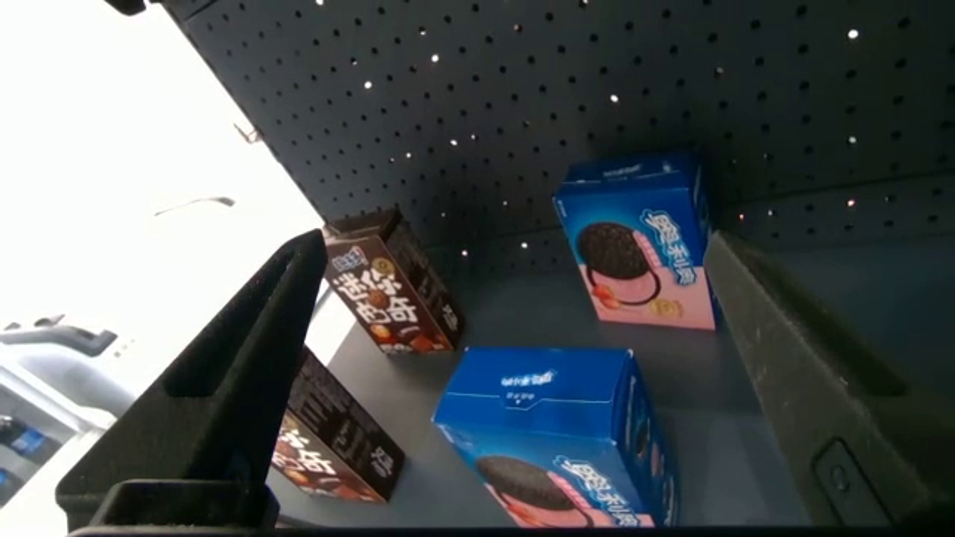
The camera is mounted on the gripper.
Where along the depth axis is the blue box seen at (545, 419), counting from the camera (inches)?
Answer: 8.8 in.
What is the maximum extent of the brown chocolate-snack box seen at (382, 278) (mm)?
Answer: 154 mm.
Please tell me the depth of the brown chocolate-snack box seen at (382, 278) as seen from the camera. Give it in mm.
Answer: 447 mm.
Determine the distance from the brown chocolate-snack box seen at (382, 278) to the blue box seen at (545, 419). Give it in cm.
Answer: 26.1 cm.
